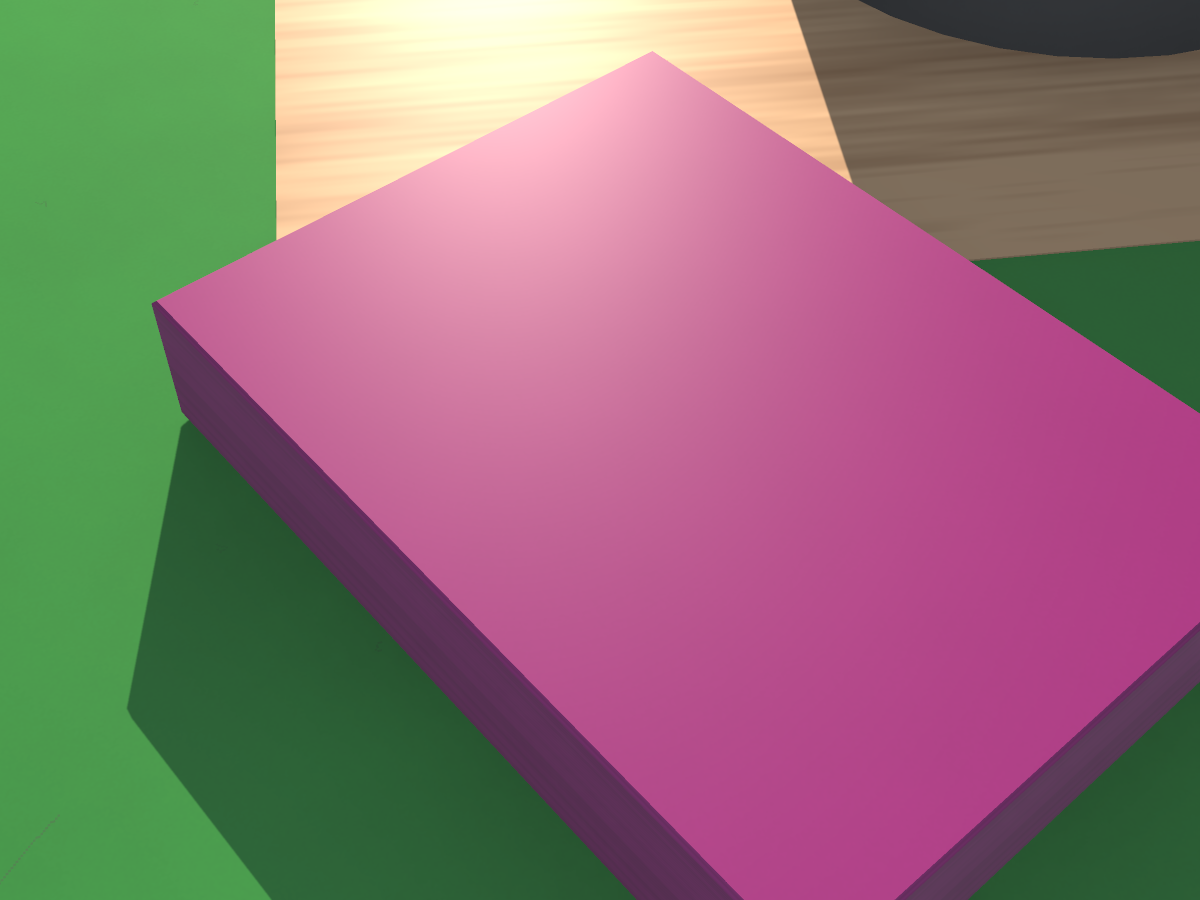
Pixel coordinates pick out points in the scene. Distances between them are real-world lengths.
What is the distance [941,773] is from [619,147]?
0.15 m

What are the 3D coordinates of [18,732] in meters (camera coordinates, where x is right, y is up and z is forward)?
(-0.097, -0.047, 0.260)

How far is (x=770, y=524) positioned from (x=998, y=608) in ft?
0.12

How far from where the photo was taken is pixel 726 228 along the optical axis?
29.9 centimetres

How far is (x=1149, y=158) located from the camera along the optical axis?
1.196 feet

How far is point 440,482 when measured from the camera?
0.26m

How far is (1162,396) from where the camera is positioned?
10.67 inches

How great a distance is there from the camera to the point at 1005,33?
15.35 inches

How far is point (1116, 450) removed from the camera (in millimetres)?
263

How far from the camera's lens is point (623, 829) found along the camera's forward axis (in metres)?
0.23

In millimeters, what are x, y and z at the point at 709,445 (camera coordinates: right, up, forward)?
(18, 1, 262)

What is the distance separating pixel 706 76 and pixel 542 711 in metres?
0.20

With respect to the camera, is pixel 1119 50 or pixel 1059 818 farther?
pixel 1119 50

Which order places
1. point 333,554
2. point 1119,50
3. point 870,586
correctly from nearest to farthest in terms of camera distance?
point 870,586, point 333,554, point 1119,50

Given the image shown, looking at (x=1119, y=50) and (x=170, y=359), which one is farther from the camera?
(x=1119, y=50)

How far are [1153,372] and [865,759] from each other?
136 millimetres

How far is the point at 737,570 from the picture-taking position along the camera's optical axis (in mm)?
245

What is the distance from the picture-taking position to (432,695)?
0.27 meters

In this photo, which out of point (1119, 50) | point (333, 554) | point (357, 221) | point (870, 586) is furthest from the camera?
point (1119, 50)

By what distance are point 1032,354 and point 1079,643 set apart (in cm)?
6.2

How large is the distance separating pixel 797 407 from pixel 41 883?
14.5cm

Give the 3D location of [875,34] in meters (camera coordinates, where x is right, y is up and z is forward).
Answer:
(0.070, 0.106, 0.397)
